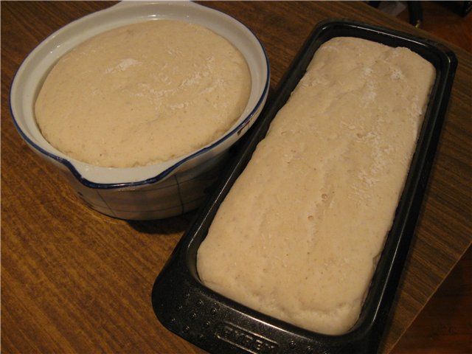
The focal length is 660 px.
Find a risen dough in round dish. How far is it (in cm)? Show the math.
Position in the image: (142, 94)
Edge pixels: (36, 119), (248, 70)
Apparent span = √((248 - 36)² + (119 - 70)²) = 218 px
Real span ≈ 17.5 cm
Depth = focal length × real span / apparent span = 660 × 17.5 / 218 = 53.0 cm
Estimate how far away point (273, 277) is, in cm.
45.4
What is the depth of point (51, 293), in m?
0.524
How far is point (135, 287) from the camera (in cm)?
52.5
